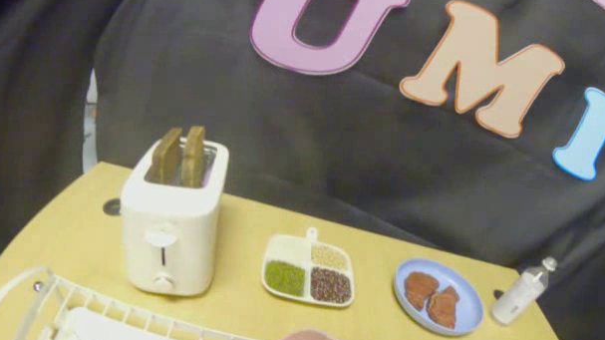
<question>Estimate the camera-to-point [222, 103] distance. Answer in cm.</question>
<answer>78.5 cm</answer>
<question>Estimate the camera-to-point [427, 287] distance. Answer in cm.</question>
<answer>56.0 cm</answer>
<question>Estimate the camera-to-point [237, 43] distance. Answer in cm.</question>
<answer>70.6 cm</answer>
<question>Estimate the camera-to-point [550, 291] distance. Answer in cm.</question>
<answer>83.3 cm</answer>
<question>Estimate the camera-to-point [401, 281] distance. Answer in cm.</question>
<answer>56.3 cm</answer>
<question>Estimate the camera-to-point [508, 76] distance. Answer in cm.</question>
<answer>67.0 cm</answer>
